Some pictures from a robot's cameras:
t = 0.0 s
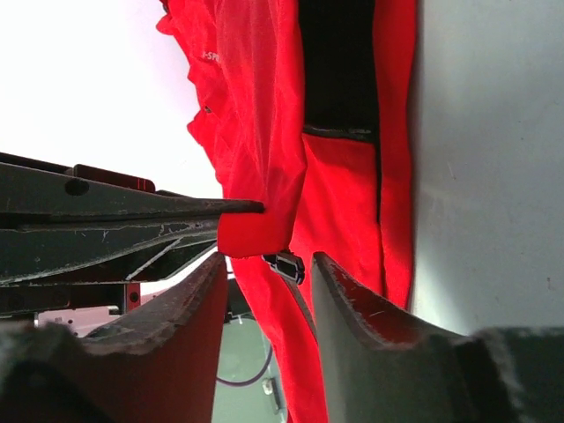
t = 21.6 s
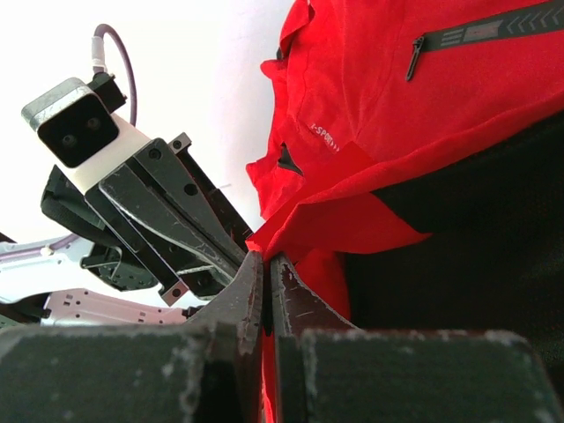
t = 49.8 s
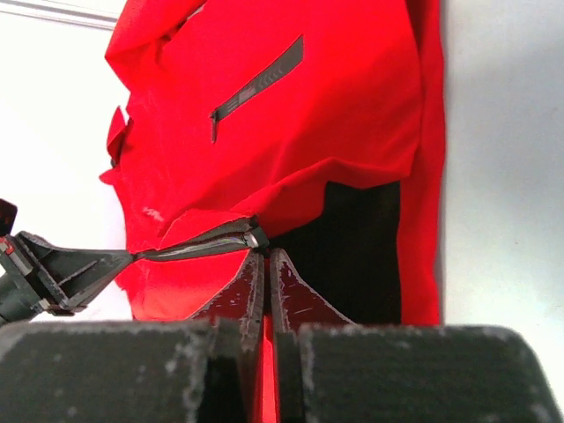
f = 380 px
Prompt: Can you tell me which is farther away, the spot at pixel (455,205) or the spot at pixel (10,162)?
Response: The spot at pixel (10,162)

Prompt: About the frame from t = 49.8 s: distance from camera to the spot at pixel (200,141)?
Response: 373 mm

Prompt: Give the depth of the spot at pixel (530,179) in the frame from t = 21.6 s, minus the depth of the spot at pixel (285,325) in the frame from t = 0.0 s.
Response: -158 mm

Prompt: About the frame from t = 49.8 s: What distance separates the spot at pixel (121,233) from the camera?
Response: 783 mm

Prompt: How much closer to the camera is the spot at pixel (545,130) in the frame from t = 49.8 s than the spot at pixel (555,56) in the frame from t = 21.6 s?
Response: 69 mm

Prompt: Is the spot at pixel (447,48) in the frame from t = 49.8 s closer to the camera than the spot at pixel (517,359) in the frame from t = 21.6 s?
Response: No

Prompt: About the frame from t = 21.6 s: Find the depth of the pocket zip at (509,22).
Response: 227 mm

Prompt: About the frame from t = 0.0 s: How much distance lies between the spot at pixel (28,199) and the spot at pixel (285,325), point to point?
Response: 244 mm

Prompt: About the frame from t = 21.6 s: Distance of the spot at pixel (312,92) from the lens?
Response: 495 mm

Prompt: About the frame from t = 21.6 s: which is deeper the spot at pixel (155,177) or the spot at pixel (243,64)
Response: The spot at pixel (243,64)

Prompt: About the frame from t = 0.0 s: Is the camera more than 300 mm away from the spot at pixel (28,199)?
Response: No

